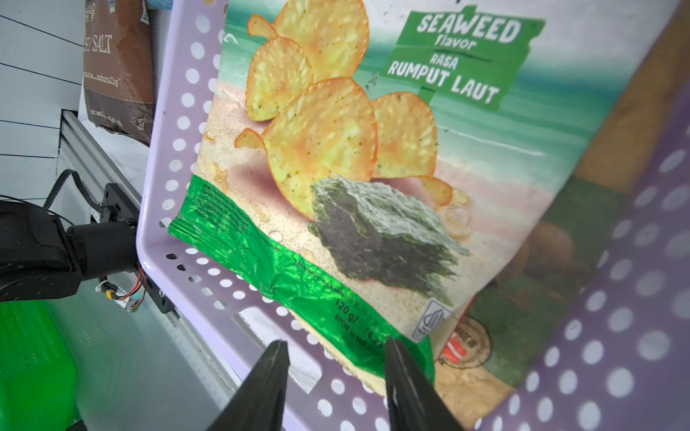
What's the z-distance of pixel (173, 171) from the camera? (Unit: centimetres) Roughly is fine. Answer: approx. 18 cm
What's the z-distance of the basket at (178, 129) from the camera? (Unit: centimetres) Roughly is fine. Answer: approx. 18 cm
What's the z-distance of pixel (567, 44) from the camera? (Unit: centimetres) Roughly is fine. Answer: approx. 8 cm
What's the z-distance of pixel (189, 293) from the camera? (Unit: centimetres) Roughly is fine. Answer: approx. 16 cm
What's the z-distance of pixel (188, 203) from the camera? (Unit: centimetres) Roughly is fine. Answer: approx. 18 cm
